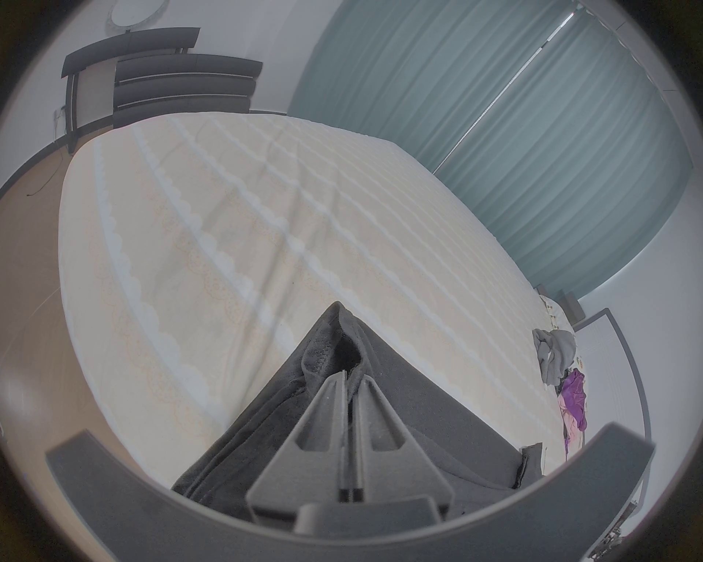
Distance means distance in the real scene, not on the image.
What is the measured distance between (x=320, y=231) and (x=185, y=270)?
151mm

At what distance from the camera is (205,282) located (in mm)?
130

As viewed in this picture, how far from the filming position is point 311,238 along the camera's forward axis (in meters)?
0.21

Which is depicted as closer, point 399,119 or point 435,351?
point 435,351

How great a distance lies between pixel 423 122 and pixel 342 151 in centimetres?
118.3

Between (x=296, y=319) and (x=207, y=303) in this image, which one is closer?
(x=207, y=303)

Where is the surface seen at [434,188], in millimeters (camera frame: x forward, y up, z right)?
(770, 425, 378)

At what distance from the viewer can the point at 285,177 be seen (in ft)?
0.84

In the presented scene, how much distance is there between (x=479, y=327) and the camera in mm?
299

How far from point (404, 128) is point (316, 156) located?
131.9 cm

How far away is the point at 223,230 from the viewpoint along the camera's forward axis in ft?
0.53

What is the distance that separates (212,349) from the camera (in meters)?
0.11

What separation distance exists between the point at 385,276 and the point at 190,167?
29.8cm

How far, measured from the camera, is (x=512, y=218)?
3.634 feet

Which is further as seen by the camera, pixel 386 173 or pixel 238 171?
pixel 386 173

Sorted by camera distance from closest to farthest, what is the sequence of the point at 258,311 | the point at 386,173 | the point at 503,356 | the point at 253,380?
the point at 253,380
the point at 258,311
the point at 503,356
the point at 386,173

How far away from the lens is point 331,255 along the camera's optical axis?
0.706 feet

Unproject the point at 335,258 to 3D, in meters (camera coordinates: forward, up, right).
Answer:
(0.216, 0.027, -0.017)

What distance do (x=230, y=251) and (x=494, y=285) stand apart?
2.012 ft

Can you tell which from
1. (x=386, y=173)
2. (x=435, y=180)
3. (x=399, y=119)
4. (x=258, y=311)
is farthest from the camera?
(x=399, y=119)

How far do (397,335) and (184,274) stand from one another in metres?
0.21

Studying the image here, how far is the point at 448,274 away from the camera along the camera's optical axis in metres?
0.34

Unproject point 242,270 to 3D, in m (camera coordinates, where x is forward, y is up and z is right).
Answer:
(0.153, 0.010, -0.095)
